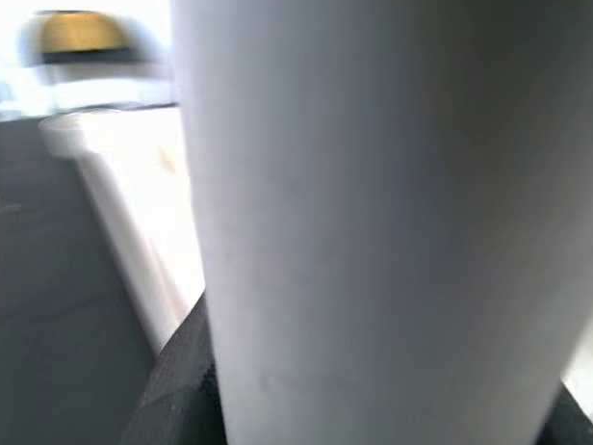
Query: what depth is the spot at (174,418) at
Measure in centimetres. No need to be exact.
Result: Approx. 6 cm
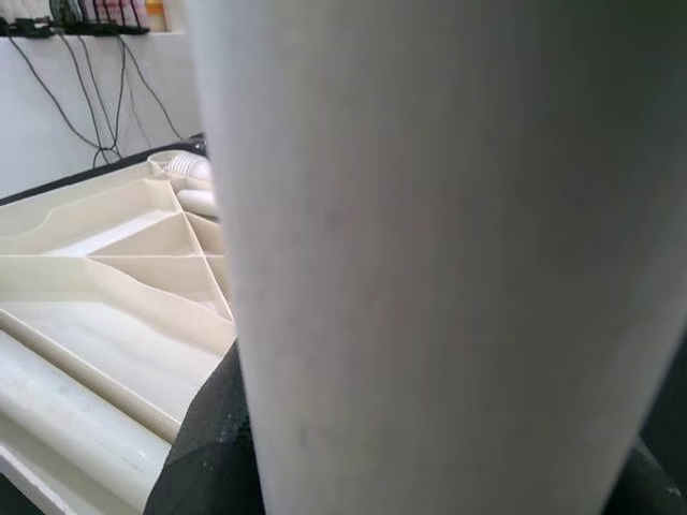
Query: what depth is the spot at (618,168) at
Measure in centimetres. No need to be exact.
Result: Approx. 4 cm
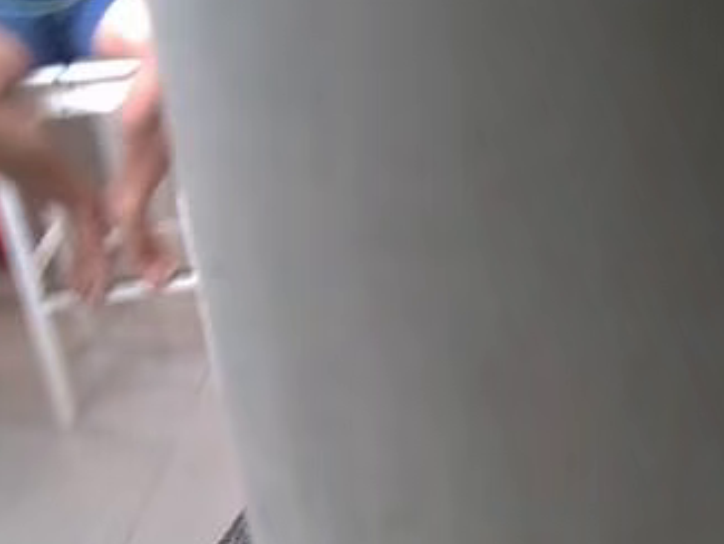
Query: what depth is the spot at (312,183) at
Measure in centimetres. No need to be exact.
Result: Approx. 5 cm
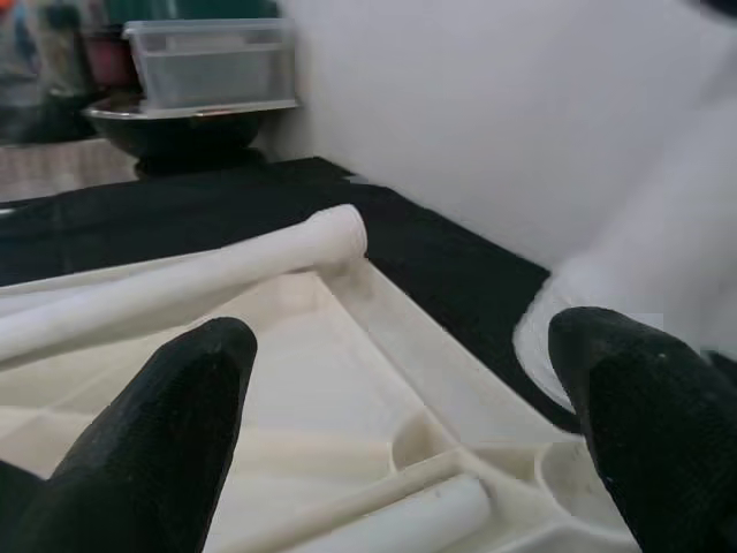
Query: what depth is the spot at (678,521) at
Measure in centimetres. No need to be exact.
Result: Approx. 6 cm
